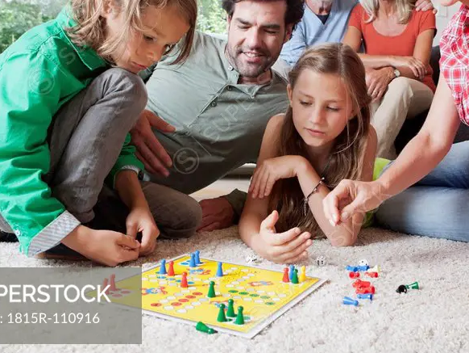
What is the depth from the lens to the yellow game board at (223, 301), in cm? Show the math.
Edges: (143, 267), (316, 289)
Real size across the view: about 28.2 cm
Apparent size = sqrt((316 - 143)^2 + (289 - 267)^2) = 174 px
Focal length: about 570 px
Distance from the camera = focal length * real size / apparent size = 570 * 28.2 / 174 = 92.4 cm
